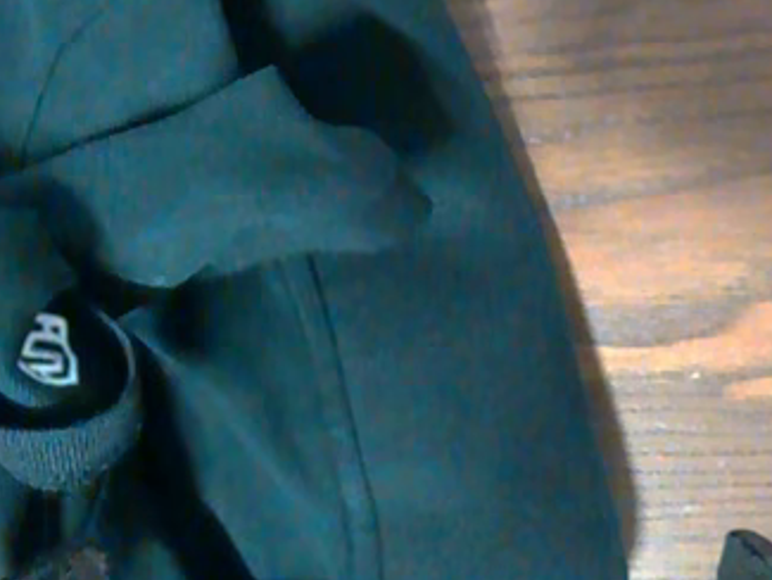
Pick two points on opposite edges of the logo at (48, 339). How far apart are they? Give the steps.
True span: about 1.5 cm
Opposite edges: (48, 314), (48, 383)
Span in the image = 383 - 314 = 69 px
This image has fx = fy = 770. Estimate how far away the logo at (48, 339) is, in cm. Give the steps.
Distance from the camera = focal length * true span / span in the image = 770 * 1.5 / 69 = 16.7 cm
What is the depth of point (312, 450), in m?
0.195
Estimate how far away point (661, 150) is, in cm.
19.4
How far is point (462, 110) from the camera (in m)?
0.192
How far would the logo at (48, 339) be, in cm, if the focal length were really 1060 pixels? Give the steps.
Distance from the camera = focal length * true span / span in the image = 1060 * 1.5 / 69 = 23.0 cm
